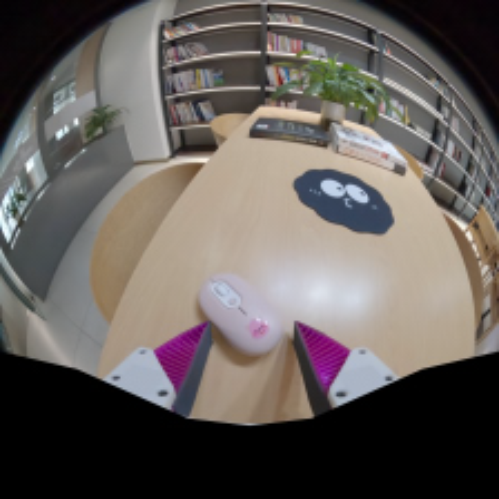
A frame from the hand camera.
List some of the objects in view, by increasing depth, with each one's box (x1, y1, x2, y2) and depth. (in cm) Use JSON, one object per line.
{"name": "pink computer mouse", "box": [198, 274, 283, 356], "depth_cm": 17.3}
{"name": "black mouse pad", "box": [294, 169, 394, 234], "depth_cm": 34.1}
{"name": "wooden chair", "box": [89, 163, 203, 323], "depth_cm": 38.5}
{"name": "white book", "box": [330, 123, 408, 174], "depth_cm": 45.9}
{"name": "black book", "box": [250, 118, 332, 147], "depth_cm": 52.5}
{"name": "wooden chair", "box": [209, 114, 250, 147], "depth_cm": 84.4}
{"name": "white book", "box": [198, 100, 216, 123], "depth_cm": 171.3}

